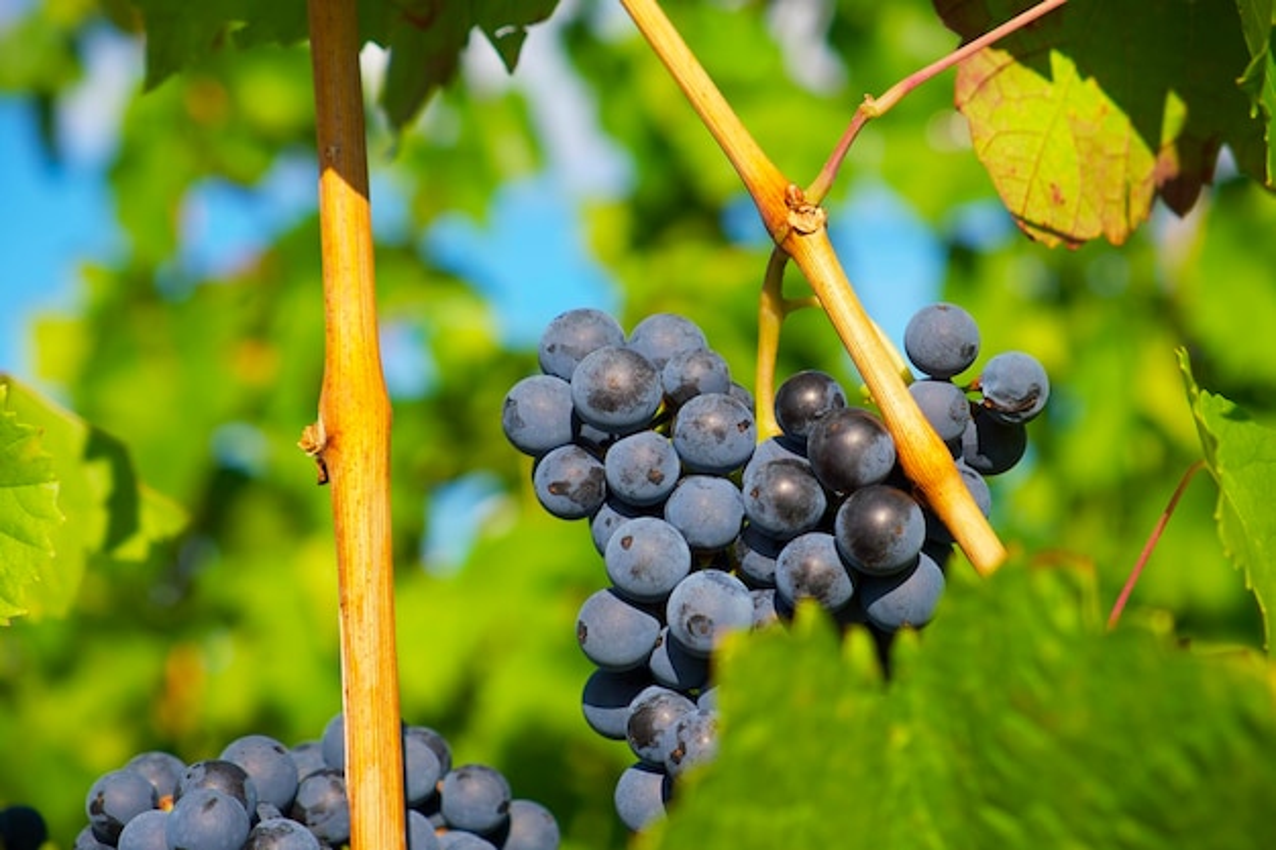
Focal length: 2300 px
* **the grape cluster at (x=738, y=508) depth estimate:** 40.0 cm.
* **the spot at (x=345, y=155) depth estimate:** 41.1 cm.
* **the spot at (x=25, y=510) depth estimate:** 41.2 cm.
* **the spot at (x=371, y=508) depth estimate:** 39.5 cm.
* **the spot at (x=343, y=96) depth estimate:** 41.3 cm.
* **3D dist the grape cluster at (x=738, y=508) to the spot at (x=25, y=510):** 12.8 cm.
